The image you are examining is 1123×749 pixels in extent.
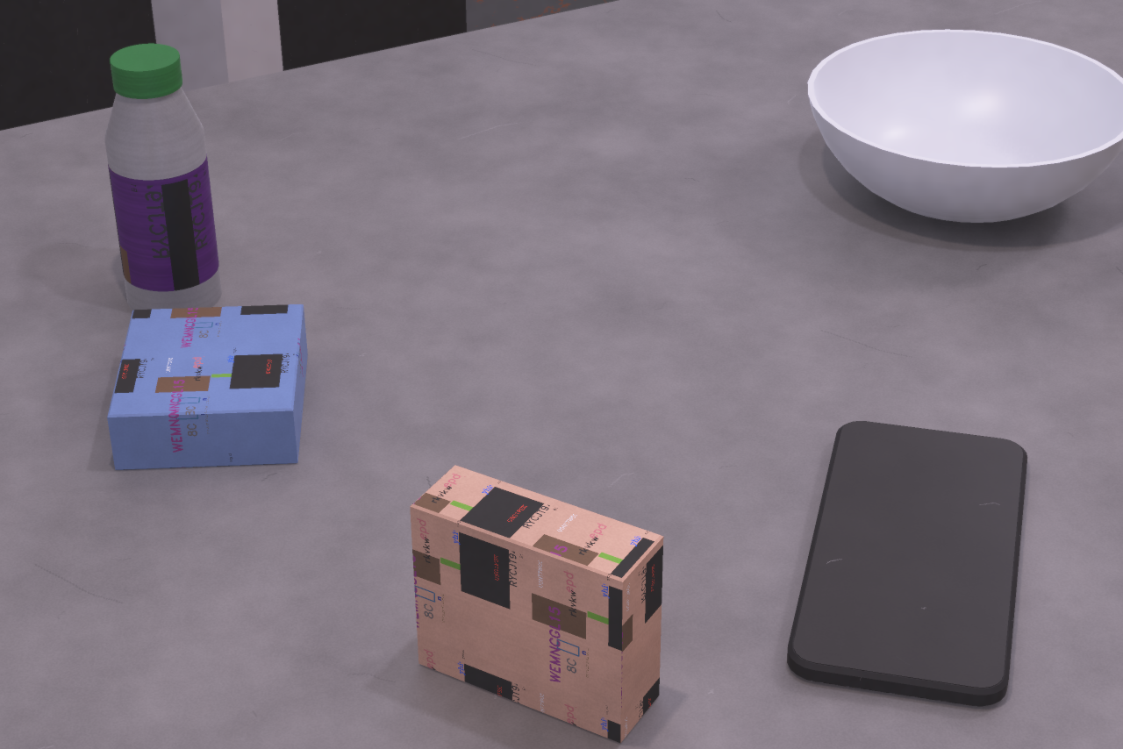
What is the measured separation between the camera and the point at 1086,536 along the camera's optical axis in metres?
0.784

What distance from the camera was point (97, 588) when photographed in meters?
0.761

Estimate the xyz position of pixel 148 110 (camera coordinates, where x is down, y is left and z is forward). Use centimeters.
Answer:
(-11.5, 17.9, 87.7)

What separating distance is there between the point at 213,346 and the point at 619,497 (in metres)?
0.187

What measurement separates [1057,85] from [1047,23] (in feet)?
0.577

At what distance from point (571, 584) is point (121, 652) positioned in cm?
17.9

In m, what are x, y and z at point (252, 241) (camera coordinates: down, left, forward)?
(-0.065, 0.152, 0.989)

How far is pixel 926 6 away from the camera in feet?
4.057

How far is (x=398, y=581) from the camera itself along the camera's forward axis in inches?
30.03

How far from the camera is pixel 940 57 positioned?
1.073 metres

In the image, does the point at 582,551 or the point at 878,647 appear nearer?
the point at 582,551

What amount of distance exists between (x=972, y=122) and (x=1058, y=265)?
0.134m

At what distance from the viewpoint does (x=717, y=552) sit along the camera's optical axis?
777 mm

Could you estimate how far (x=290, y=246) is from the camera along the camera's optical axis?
984 millimetres

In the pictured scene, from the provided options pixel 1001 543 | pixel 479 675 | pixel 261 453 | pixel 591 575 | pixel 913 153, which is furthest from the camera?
pixel 913 153

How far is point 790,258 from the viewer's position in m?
0.972

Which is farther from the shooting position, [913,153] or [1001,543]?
[913,153]
